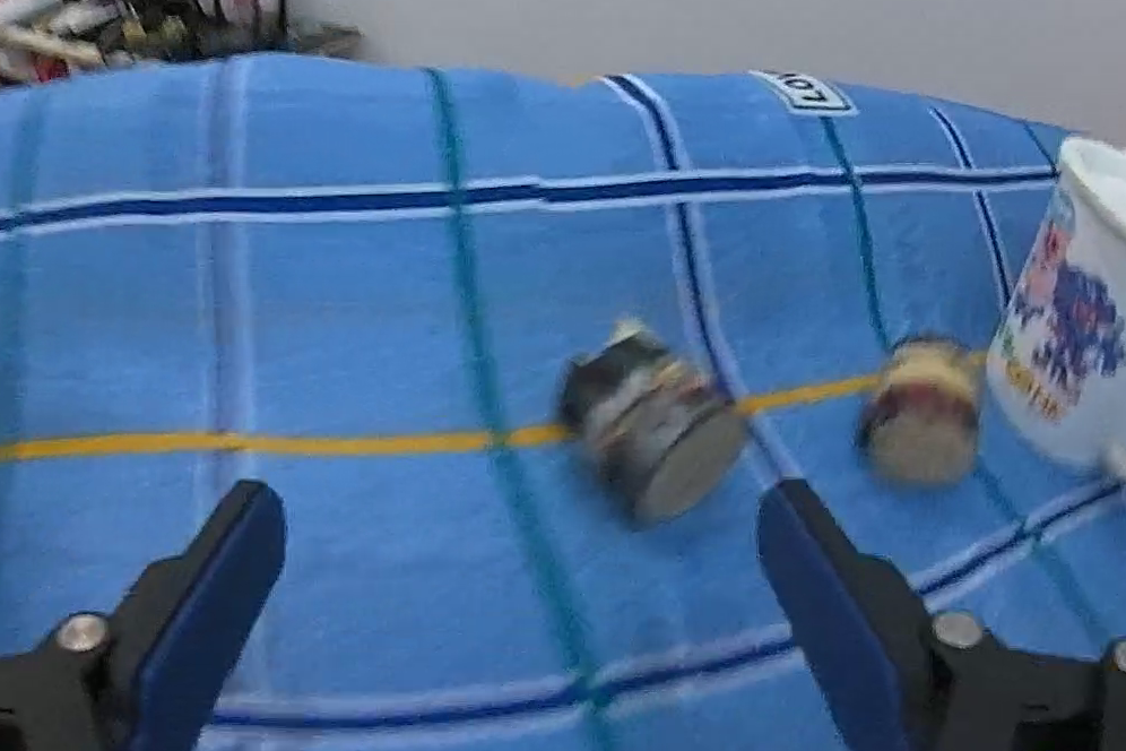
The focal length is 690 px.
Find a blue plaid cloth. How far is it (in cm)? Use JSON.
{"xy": [369, 324], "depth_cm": 20.8}
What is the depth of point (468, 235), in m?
0.218
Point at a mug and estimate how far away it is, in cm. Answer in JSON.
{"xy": [1105, 324], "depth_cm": 16.4}
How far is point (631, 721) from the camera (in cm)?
13.2
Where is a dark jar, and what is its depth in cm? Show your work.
Pixel: (652, 423)
Endpoints: (585, 471), (705, 377)
Size in the image = √((705 − 585)² + (471 − 377)²) = 152 px
Physical size ≈ 3.9 cm
Depth = focal length × physical size ÷ size in the image = 690 × 3.9 ÷ 152 = 17.7 cm
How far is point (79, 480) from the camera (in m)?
0.163
